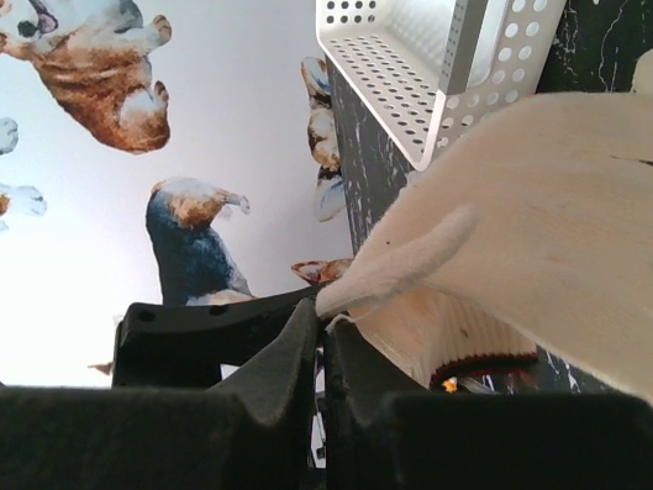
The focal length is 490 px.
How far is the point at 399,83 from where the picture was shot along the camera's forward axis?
0.447 m

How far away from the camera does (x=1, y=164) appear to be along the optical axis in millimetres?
744

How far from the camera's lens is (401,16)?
19.91 inches

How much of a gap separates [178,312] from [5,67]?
729mm

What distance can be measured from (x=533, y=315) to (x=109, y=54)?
2.689 feet

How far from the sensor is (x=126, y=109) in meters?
0.789

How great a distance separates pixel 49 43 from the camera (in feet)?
2.482

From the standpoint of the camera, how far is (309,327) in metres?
0.117

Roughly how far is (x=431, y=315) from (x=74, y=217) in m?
0.750

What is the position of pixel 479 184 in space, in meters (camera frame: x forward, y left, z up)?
(0.170, -0.054, 0.021)

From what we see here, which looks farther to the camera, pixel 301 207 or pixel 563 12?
pixel 301 207

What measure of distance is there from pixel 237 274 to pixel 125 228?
0.198m

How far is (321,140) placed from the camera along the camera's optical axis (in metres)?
0.878

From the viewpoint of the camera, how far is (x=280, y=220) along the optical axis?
862mm

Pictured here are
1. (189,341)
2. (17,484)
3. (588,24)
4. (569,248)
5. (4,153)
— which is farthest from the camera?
(4,153)

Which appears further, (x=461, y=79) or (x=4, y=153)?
(x=4, y=153)

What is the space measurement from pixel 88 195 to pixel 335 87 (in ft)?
1.423

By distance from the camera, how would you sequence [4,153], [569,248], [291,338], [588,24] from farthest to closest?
[4,153]
[588,24]
[569,248]
[291,338]

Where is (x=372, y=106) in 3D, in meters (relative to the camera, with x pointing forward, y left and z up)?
(0.413, -0.039, 0.118)

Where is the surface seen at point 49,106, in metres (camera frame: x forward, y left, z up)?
(0.759, 0.435, 0.218)

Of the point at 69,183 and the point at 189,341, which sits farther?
the point at 69,183

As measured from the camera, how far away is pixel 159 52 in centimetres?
80.0

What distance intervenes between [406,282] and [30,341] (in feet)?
2.620
